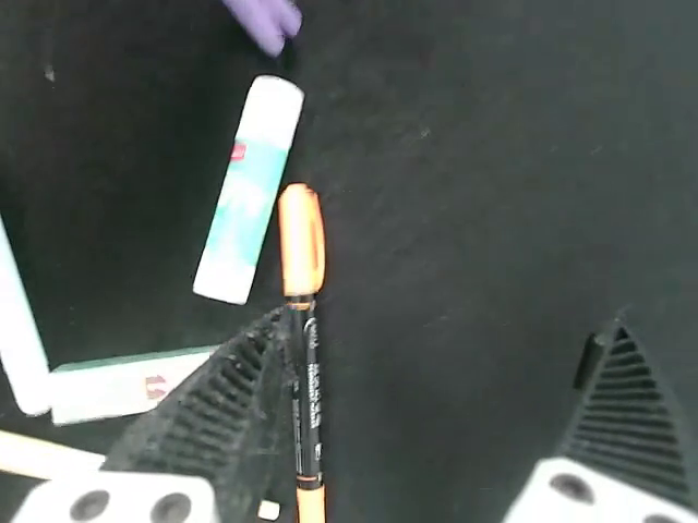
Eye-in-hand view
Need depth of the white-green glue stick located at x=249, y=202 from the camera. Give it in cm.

The depth is 18 cm.

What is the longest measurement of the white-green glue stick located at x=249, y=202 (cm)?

My estimate is 9 cm.

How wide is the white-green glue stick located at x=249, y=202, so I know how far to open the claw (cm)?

It measures about 2 cm.

